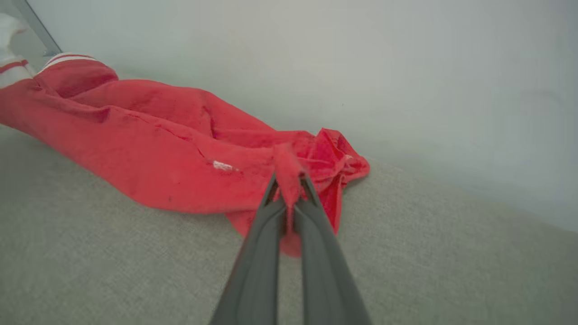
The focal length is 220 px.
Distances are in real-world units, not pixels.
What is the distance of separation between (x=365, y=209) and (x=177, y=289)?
17.3 centimetres

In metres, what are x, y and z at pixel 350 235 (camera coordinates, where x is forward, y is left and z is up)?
(0.193, -0.056, -0.068)

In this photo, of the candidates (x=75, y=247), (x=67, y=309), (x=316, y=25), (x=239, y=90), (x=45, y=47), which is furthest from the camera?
(x=45, y=47)

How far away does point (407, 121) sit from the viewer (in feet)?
1.125

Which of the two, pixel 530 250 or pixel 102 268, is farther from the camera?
pixel 530 250

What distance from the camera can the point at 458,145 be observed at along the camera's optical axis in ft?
1.086

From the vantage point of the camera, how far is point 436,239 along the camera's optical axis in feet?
0.647

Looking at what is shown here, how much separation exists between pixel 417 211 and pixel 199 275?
20.7 cm

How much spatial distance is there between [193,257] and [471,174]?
0.420m

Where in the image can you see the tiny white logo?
(221, 166)

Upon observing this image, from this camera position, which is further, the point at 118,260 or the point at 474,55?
the point at 474,55

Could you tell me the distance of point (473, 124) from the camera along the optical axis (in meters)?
0.303

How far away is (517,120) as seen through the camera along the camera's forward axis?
0.903 feet

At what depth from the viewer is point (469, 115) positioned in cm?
29.8

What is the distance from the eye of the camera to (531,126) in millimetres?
271

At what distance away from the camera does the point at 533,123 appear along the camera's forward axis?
26.8 centimetres

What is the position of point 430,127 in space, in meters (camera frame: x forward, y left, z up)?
(0.334, -0.219, 0.046)

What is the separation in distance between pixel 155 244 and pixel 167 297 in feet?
0.146
